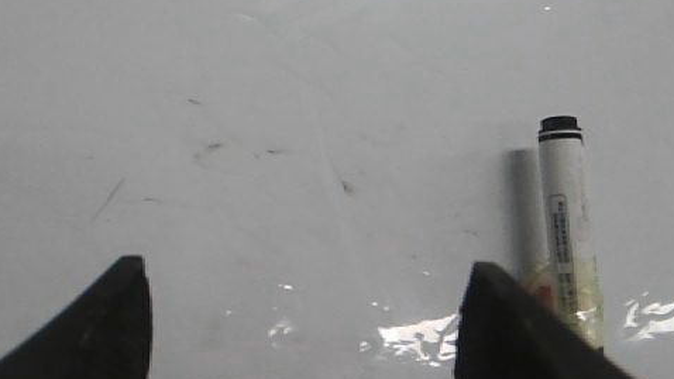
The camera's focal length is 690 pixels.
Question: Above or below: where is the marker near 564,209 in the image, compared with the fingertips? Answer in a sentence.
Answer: In the image, the marker near 564,209 is above the fingertips.

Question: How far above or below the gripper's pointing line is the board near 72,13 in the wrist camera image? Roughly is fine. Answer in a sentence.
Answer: I'd say 19 millimetres up.

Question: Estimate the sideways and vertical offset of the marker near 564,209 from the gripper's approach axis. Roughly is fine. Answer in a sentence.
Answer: Shift 92 millimetres right and 48 millimetres down.

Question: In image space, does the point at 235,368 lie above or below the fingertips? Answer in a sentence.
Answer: The point at 235,368 appears below the fingertips in the frame.

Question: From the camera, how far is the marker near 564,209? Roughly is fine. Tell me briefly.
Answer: Around 248 millimetres.

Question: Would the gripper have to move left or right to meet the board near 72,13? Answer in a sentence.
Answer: It's left for the board near 72,13.

